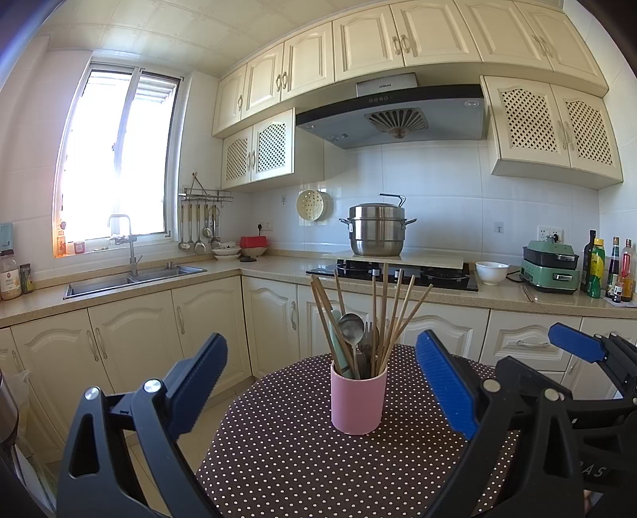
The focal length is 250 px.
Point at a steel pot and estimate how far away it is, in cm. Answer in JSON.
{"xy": [376, 231], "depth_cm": 109.8}
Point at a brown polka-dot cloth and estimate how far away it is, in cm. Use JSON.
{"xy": [303, 458], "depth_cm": 25.8}
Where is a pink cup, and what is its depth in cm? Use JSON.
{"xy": [359, 401], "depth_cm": 29.5}
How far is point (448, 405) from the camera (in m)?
0.07
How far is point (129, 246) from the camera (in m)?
1.16
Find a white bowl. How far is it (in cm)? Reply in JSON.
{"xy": [492, 272], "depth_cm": 79.4}
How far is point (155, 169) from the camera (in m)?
1.37
